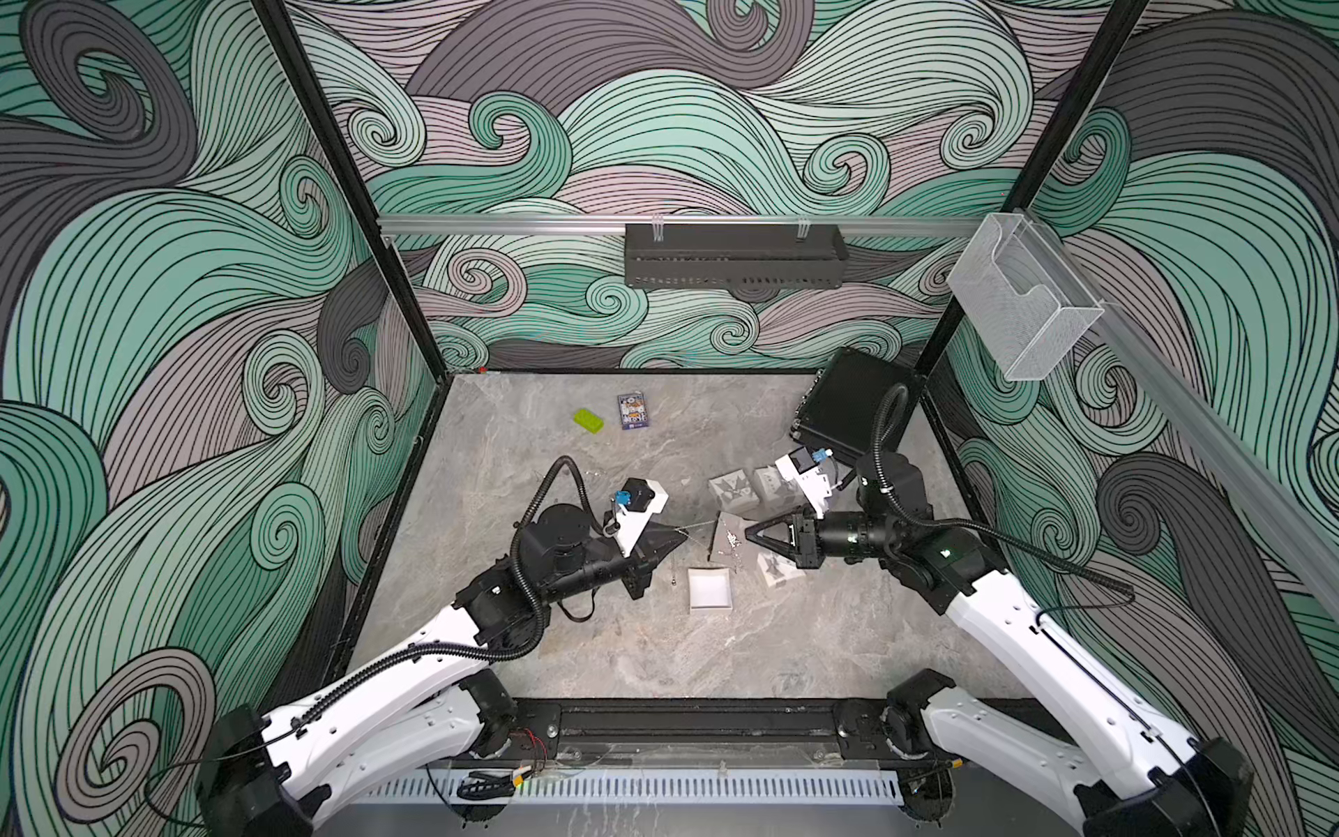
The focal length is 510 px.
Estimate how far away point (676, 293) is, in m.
1.120
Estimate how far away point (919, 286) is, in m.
1.102
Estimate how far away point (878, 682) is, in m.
0.800
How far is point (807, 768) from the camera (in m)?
0.721
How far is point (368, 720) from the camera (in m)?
0.441
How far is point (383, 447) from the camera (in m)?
1.042
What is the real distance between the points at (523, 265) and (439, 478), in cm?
47.4
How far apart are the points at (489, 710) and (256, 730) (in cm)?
27.4
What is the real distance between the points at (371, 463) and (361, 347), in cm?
22.7
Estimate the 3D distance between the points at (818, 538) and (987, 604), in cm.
18.6
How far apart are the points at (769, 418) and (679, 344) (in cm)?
27.7
